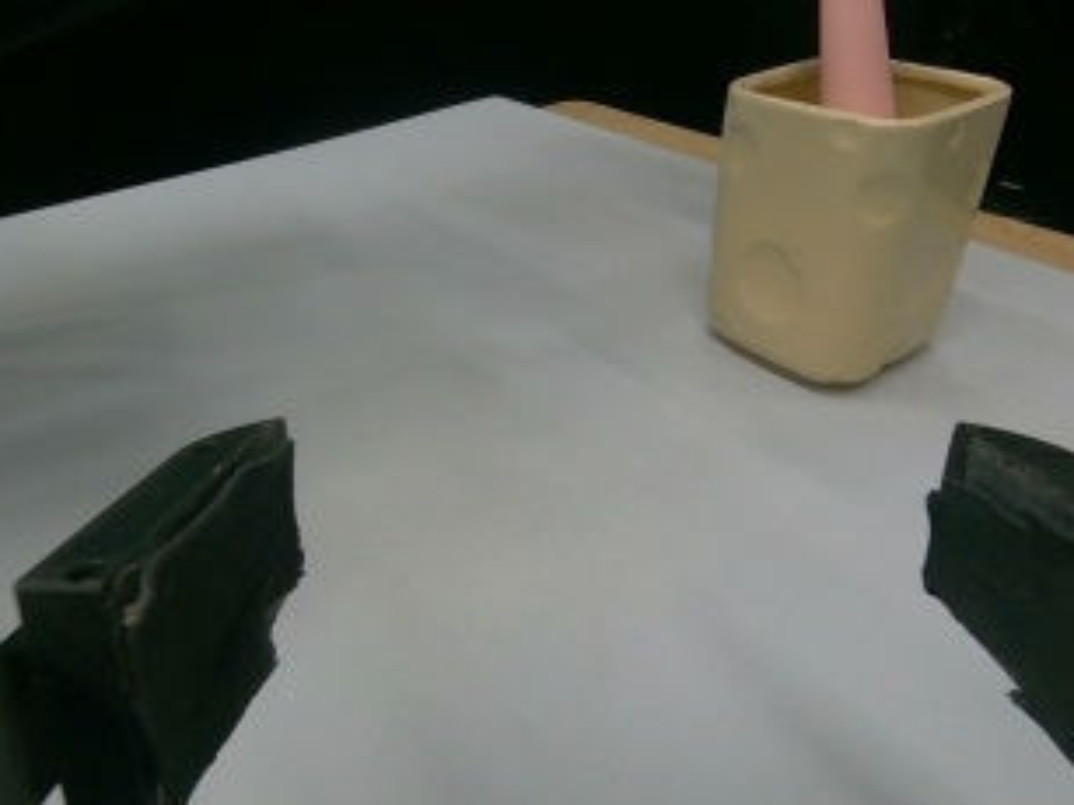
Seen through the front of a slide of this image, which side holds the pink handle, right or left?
Right
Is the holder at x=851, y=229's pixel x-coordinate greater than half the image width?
Yes
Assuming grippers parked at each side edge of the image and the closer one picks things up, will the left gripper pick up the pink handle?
No
